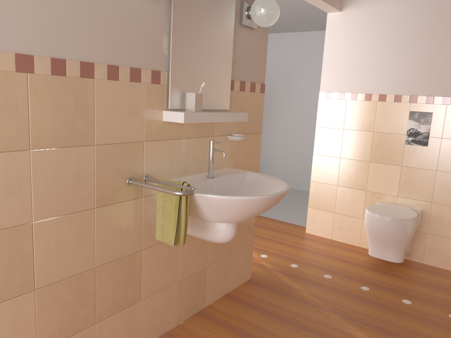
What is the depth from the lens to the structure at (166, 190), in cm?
172.6
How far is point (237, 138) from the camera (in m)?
2.35
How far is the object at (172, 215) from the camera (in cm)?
179.3
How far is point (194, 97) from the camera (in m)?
1.91
